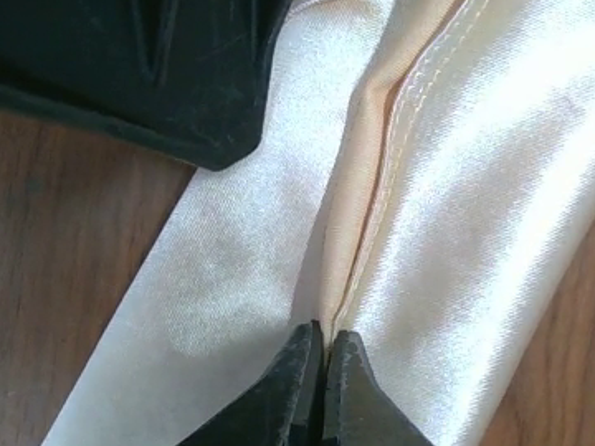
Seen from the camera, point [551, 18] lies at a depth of 15 cm.
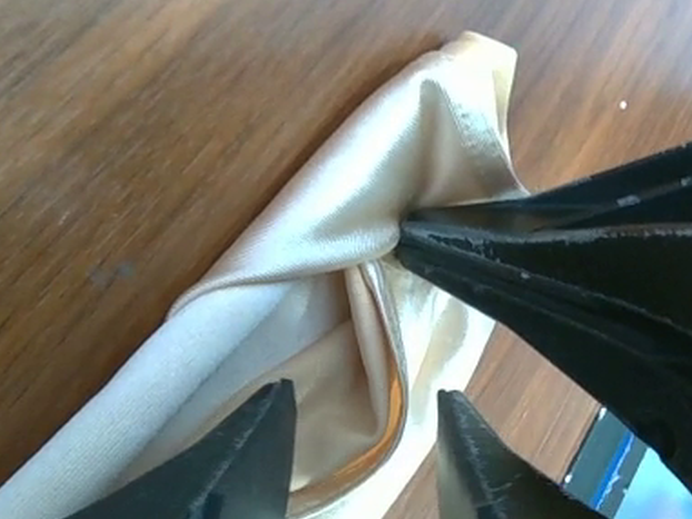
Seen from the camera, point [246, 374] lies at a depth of 15 cm.
